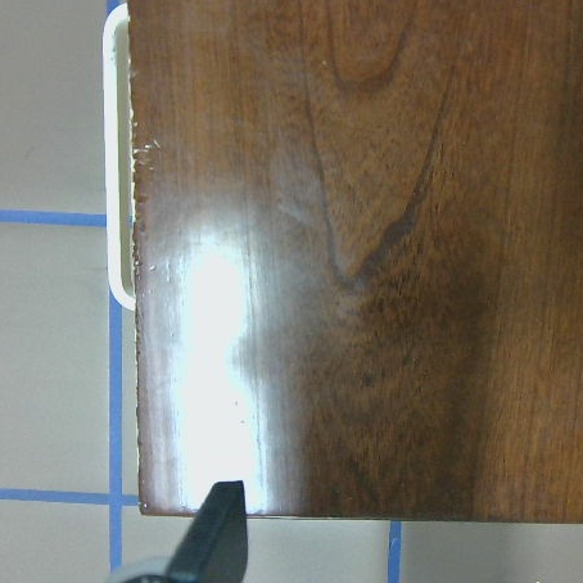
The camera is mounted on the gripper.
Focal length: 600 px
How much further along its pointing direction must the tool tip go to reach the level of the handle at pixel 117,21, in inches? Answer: roughly 7.1 in
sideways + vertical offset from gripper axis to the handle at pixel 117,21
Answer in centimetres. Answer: 15.3 cm to the left; 17.6 cm up
